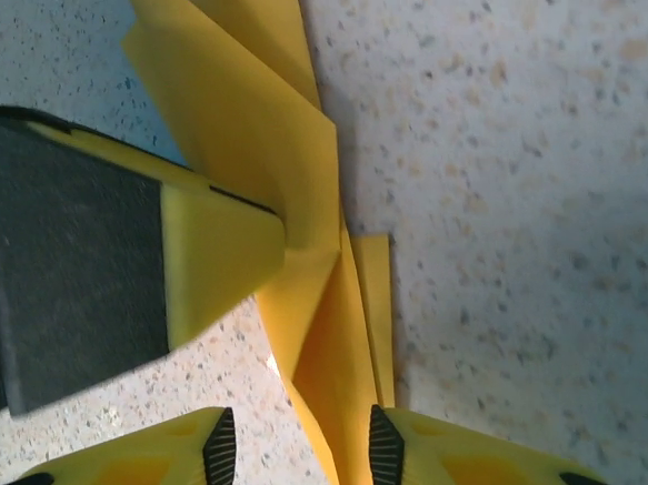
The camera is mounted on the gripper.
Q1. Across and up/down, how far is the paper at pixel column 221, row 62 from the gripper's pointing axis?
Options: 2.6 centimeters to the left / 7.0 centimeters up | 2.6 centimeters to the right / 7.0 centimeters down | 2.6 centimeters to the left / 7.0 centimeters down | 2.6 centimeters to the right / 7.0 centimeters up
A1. 2.6 centimeters to the left / 7.0 centimeters up

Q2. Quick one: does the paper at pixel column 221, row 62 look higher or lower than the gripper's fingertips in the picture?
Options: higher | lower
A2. higher

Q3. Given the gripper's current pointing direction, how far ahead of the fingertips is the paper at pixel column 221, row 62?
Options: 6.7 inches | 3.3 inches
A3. 3.3 inches

